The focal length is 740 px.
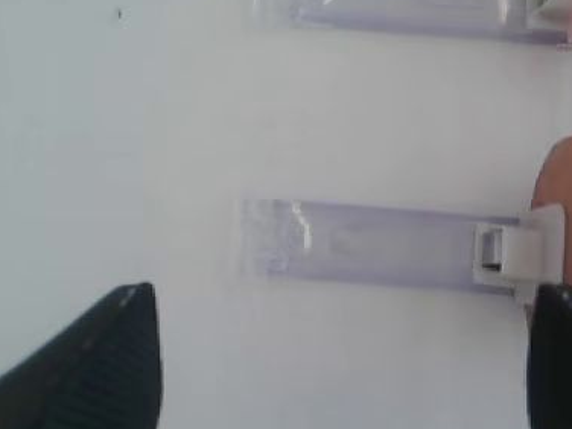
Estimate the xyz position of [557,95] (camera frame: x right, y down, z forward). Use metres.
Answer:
(0.124, -0.054, 0.331)

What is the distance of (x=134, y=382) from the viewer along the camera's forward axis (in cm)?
11.1

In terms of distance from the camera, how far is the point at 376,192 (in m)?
0.33

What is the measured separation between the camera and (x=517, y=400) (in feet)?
1.06

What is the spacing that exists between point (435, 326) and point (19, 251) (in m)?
0.18

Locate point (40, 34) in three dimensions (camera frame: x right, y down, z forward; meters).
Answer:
(-0.110, -0.081, 0.338)

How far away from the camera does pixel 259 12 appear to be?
33.7 cm

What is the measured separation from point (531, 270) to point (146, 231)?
16.2 centimetres

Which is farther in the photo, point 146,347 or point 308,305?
point 308,305

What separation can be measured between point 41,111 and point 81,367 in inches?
10.42

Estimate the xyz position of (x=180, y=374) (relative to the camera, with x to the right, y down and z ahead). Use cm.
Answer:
(-4.4, 6.7, 32.9)

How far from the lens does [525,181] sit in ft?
1.08

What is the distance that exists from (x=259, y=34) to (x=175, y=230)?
96mm

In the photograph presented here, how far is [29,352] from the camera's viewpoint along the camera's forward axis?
0.33 metres

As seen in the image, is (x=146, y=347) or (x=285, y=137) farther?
(x=285, y=137)

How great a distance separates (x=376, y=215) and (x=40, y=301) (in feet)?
0.49

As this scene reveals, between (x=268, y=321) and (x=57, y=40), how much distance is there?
157 millimetres

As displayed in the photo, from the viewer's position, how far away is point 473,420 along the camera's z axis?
32.5 centimetres

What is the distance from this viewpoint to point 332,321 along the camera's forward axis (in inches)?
12.93

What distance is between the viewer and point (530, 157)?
0.33 meters
